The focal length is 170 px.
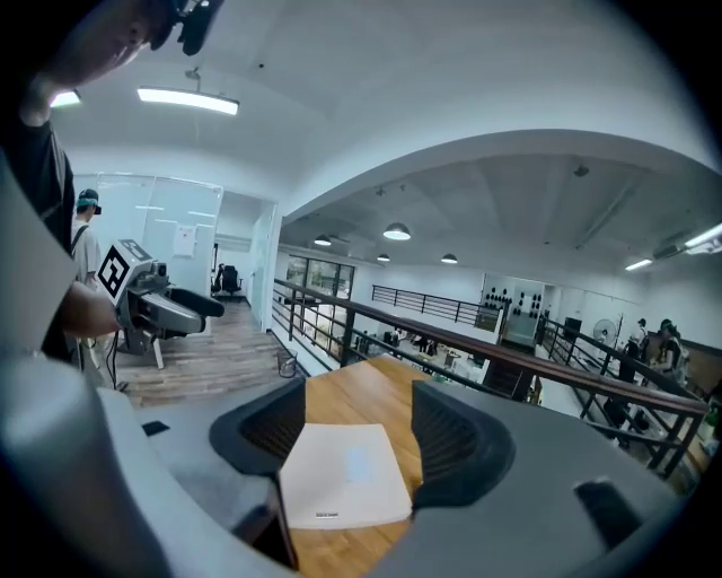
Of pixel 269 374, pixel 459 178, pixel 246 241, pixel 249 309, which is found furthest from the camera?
pixel 246 241

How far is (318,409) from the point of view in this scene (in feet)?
1.663

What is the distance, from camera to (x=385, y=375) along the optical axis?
784 millimetres

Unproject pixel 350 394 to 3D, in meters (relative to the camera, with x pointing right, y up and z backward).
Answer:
(-0.037, -0.385, -0.611)

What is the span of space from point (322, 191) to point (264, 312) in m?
2.203

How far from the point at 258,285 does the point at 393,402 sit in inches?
126.60

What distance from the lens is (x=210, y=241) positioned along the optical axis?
2001mm

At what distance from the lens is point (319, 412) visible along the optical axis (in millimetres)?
492

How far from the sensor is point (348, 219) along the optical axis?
5741mm

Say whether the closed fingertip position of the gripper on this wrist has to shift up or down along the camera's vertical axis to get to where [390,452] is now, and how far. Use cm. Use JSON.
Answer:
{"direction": "down", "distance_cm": 32.2}

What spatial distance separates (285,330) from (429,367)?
8.074 ft

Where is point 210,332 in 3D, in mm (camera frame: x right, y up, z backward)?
(-2398, -588, -2191)

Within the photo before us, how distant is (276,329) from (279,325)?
0.127 m

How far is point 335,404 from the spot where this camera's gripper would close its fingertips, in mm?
555

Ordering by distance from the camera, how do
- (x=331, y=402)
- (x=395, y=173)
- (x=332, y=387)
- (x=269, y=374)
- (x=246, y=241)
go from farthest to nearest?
1. (x=246, y=241)
2. (x=269, y=374)
3. (x=395, y=173)
4. (x=332, y=387)
5. (x=331, y=402)

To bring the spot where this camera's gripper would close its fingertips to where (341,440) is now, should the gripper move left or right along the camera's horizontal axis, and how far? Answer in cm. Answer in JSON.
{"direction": "left", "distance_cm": 3.9}

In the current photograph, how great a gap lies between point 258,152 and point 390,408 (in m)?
3.667

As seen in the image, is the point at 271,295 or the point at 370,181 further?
the point at 271,295

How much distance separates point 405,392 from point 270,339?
2624 millimetres

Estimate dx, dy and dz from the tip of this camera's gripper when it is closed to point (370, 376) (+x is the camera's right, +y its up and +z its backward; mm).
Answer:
(59, -328, -654)

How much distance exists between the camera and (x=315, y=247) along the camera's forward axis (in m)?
5.984

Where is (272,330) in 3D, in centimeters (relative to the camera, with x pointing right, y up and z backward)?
(-157.5, -62.1, -285.3)

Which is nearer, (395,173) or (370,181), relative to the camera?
(395,173)

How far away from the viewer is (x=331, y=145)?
1.801 metres

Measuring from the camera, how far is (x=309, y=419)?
0.454 metres

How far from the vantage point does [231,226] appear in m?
4.149
